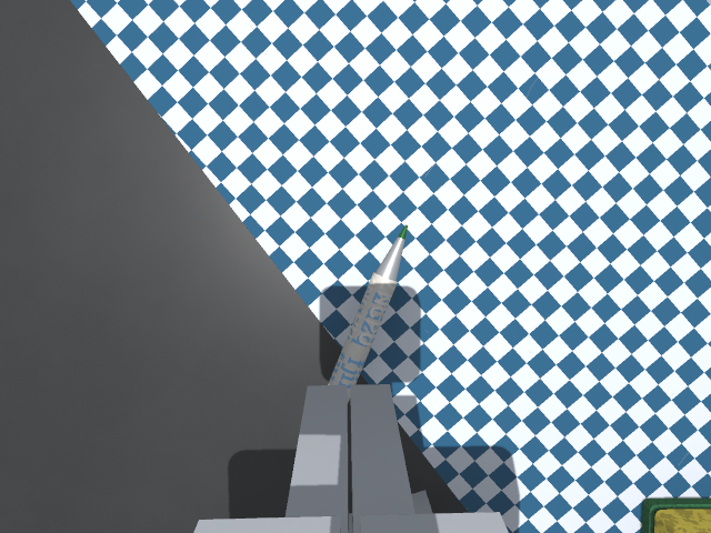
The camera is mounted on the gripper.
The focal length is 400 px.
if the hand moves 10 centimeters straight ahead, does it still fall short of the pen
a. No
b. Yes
a
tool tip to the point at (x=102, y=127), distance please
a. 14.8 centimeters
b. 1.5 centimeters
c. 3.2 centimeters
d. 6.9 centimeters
a
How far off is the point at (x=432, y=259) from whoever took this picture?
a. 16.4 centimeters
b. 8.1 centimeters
a
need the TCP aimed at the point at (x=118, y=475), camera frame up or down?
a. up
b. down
b
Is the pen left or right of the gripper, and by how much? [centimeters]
right: 0.8 centimeters
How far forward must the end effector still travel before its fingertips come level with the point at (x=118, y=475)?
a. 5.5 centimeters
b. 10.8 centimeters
a
